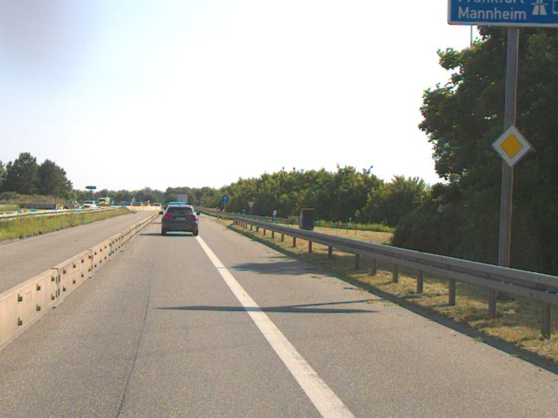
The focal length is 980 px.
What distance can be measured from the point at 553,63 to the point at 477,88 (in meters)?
4.67

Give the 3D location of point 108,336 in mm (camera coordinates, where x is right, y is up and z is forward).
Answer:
(-2045, -1452, 11692)

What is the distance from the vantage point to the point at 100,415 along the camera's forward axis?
284 inches

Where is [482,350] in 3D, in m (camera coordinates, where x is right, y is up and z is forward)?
(2.24, -1.49, 11.09)

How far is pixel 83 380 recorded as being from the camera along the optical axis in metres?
8.66

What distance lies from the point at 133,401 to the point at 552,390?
3.63m

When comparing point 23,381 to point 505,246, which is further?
point 505,246

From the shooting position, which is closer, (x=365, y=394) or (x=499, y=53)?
(x=365, y=394)

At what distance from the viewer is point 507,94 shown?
32.0 meters

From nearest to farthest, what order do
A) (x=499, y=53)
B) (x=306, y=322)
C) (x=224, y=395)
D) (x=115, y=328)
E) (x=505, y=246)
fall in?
(x=224, y=395), (x=115, y=328), (x=306, y=322), (x=505, y=246), (x=499, y=53)

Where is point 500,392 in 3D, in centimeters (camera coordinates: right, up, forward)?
(188, -149, 855)

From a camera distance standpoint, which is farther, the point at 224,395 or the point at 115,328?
the point at 115,328

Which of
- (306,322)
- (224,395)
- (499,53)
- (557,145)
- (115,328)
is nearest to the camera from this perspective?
(224,395)

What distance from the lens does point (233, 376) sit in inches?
355

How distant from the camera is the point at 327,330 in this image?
1268 centimetres

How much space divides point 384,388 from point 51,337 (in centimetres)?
452

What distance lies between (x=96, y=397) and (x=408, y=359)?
146 inches

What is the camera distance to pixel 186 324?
12982 mm

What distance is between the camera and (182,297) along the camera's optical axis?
54.7ft

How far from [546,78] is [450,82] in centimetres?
591

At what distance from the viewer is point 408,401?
802 cm

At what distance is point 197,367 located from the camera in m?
9.52

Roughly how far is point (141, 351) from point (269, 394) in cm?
262
